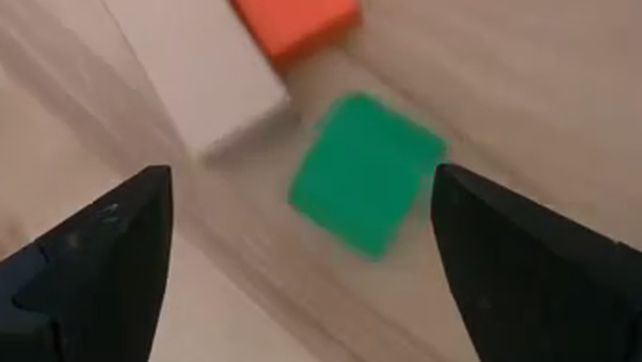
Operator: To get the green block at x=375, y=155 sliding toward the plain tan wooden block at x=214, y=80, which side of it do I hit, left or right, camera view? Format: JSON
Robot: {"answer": "right"}
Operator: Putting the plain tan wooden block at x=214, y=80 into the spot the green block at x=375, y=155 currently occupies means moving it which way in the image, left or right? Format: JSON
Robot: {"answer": "right"}
